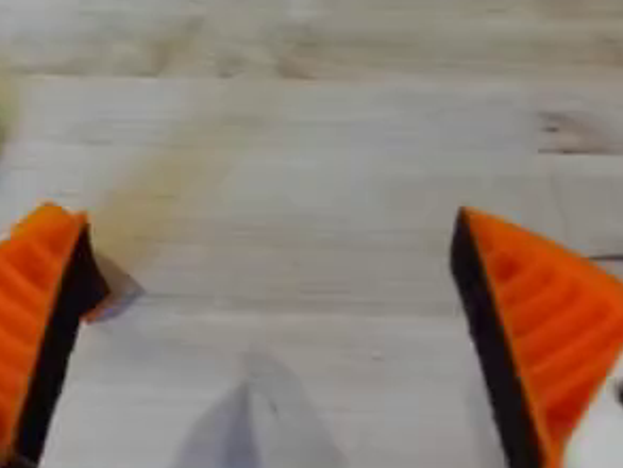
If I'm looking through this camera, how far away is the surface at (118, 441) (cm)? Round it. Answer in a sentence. I'd estimate 35 cm.
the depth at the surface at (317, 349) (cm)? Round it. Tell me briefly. Looks like 37 cm.
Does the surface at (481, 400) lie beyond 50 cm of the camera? No
